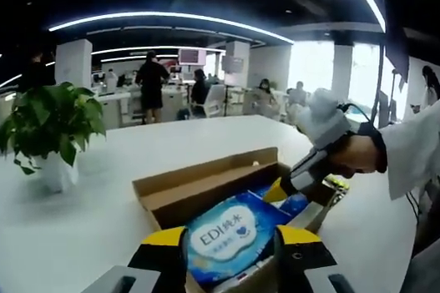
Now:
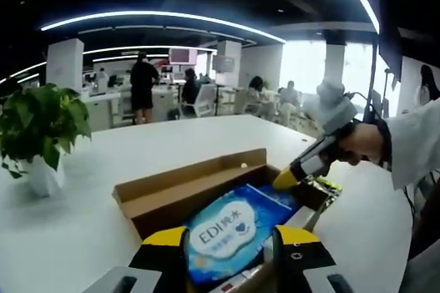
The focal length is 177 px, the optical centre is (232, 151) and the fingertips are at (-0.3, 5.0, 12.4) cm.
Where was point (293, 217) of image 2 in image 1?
[299, 215]
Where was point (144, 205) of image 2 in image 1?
[162, 199]
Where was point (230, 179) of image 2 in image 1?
[243, 175]
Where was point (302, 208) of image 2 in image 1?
[311, 204]
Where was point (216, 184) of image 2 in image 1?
[230, 180]
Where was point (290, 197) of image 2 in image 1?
[300, 193]
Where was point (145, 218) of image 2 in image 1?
[165, 210]
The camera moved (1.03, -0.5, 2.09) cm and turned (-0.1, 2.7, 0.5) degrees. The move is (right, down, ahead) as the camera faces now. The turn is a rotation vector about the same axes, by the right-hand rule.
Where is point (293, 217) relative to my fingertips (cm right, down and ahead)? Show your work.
Match in image 1: (299, 215)
Lens distortion: too large to triangulate
Depth ≈ 26.1 cm
Right of the camera ≈ 9.9 cm
Down from the camera ≈ 10.8 cm
From the fingertips = (right, down, depth) - fingertips = (9.9, 10.8, 26.1) - (-0.3, 5.0, 12.4) = (10.2, 5.8, 13.7) cm
Between the fingers? no
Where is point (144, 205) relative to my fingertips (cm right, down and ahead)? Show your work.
Match in image 1: (162, 199)
Lens distortion: too large to triangulate
Depth ≈ 24.8 cm
Right of the camera ≈ -14.2 cm
Down from the camera ≈ 8.8 cm
From the fingertips = (right, down, depth) - fingertips = (-14.2, 8.8, 24.8) - (-0.3, 5.0, 12.4) = (-13.9, 3.8, 12.4) cm
Between the fingers? no
